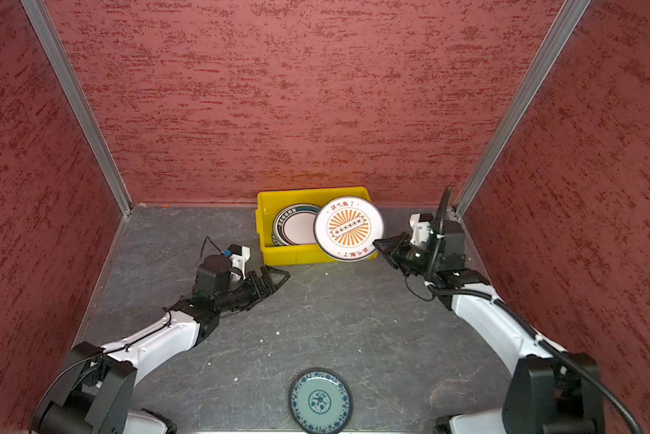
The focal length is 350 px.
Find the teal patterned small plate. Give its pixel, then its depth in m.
(321, 399), 0.828 m
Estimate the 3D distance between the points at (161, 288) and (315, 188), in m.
0.60
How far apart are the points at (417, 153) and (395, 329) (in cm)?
55.9
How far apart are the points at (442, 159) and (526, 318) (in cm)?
52.9
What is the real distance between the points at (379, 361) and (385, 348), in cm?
4.4
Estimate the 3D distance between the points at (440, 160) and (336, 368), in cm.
74.4
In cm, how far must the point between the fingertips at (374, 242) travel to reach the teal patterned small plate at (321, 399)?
39.9
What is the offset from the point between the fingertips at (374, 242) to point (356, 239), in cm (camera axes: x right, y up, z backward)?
-4.1, 0.7, -2.0
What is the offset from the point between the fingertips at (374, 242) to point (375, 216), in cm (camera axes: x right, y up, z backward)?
1.1, 6.9, -3.2
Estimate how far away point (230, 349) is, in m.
0.91
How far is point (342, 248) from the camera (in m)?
0.89
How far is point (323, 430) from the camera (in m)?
0.78
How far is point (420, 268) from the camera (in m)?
0.74
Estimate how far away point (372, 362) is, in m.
0.90
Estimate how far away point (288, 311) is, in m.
0.98
